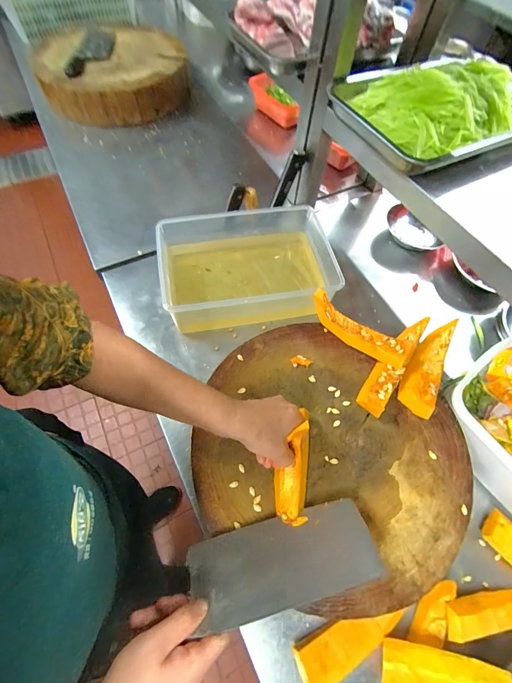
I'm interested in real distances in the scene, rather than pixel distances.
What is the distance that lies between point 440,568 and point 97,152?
4.150 feet

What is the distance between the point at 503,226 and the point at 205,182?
0.71m

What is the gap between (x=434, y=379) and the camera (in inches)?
19.34

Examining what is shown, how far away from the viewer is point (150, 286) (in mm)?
717

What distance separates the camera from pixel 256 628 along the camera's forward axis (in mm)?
437

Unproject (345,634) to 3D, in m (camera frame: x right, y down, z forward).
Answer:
(0.118, 0.385, 0.419)

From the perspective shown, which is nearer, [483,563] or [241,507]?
[241,507]

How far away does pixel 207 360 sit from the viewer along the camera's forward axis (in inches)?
24.86

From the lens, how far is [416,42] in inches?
25.90

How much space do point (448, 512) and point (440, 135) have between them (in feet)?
1.92

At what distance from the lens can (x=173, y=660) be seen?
27.7 centimetres

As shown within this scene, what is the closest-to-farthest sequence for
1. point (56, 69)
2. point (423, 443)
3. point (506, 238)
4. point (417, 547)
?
point (417, 547) → point (423, 443) → point (506, 238) → point (56, 69)

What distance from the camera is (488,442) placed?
0.50 metres

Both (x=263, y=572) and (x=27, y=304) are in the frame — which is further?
(x=263, y=572)

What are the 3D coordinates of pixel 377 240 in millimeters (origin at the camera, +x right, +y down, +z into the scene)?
(328, -271, 858)

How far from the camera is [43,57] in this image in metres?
0.99

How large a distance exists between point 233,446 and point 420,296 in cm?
56.8

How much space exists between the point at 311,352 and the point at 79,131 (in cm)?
102.9

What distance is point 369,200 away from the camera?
93.6cm

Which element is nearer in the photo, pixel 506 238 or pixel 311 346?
pixel 311 346

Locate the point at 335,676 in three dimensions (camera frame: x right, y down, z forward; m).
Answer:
(0.099, 0.417, 0.396)

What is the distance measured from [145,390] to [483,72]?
2.394 feet

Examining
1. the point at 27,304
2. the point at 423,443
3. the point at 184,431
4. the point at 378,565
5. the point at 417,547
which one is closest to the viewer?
the point at 27,304
